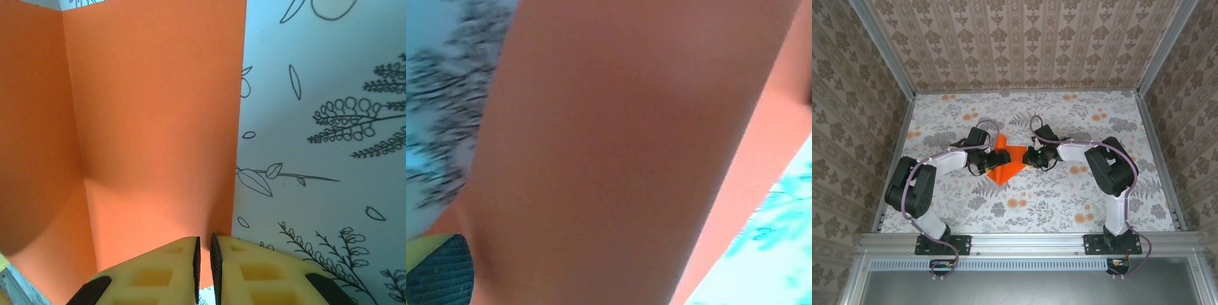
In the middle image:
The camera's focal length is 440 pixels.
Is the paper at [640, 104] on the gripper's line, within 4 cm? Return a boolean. true
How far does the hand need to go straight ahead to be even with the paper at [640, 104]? roughly 32 mm
